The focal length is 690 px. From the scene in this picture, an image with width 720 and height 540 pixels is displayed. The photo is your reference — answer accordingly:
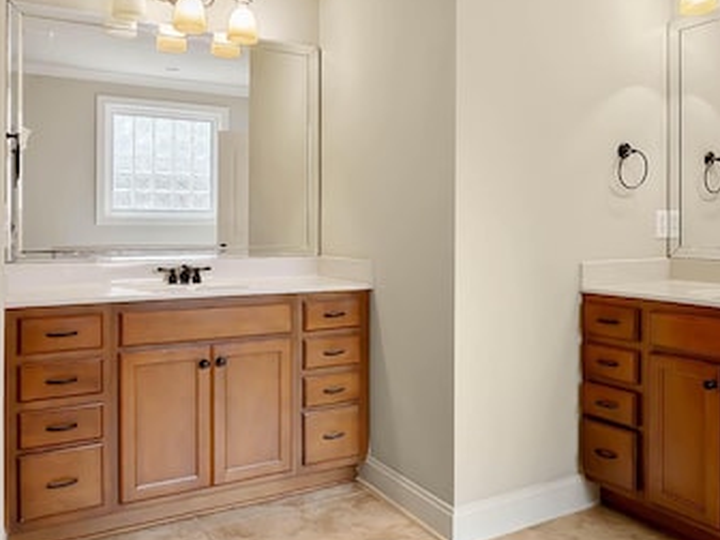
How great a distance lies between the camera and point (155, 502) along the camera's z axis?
2.74 m

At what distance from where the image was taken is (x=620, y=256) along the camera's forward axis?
112 inches

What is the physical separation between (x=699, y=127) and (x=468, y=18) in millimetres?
1166

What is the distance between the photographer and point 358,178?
3.12 metres

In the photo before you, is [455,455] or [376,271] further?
[376,271]

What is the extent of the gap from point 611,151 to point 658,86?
42cm

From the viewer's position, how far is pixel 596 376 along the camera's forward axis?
2719 millimetres

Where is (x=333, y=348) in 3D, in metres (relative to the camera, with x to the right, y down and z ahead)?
(-0.11, 0.33, 3.03)

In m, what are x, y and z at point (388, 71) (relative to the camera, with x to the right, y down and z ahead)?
(0.13, -0.84, 2.86)

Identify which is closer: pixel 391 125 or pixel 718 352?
pixel 718 352

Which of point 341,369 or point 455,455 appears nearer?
point 455,455

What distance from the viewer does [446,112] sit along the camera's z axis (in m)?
2.50

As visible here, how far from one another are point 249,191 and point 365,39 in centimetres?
90

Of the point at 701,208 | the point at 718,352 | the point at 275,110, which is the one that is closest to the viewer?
the point at 718,352

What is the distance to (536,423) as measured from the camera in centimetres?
269

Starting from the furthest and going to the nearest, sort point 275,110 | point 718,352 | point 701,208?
point 275,110 > point 701,208 > point 718,352

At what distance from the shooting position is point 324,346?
9.88ft

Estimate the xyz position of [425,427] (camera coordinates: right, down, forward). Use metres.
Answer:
(0.26, 0.61, 2.69)

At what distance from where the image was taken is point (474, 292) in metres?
2.53

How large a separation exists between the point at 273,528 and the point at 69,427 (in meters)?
0.83

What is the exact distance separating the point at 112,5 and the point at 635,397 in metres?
2.66

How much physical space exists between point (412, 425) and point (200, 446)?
0.83 m

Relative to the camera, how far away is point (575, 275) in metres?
2.75
